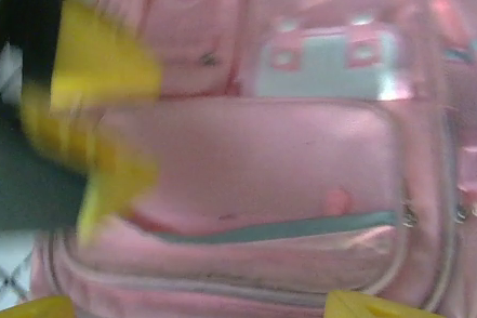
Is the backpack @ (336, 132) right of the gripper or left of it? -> Right.
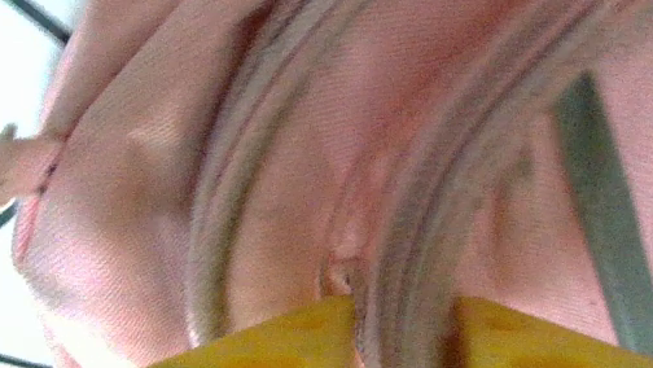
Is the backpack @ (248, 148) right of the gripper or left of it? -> Left.
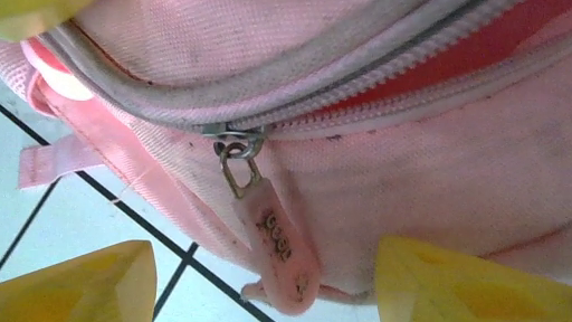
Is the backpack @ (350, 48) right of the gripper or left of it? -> Right.
